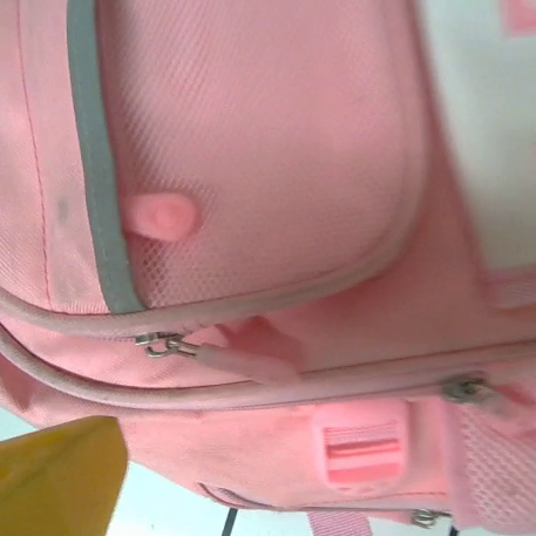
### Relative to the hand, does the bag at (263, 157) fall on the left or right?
Left.

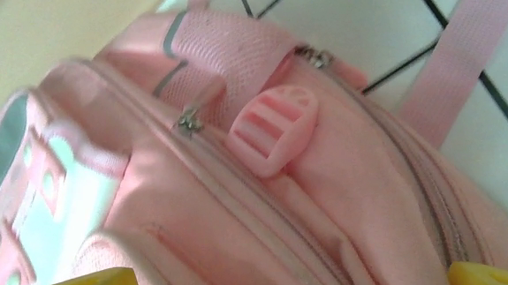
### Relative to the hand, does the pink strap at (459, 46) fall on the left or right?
Right.

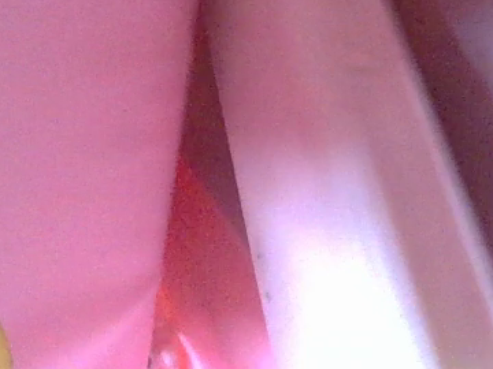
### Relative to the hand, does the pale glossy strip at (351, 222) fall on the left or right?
Right.

